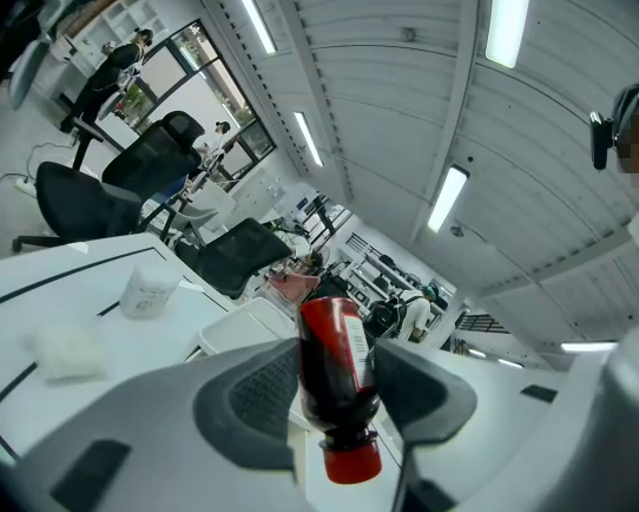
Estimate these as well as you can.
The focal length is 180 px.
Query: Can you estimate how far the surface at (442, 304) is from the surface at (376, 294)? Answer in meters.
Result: That's roughly 1.258m.
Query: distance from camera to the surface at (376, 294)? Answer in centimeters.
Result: About 319.5cm.
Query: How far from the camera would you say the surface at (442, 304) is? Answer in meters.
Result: The camera is 2.749m from the surface at (442, 304).
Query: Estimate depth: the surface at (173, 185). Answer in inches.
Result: Depth: 52.7in.
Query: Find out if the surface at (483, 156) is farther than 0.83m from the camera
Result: yep
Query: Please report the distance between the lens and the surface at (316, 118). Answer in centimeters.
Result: 242.3cm from the camera.
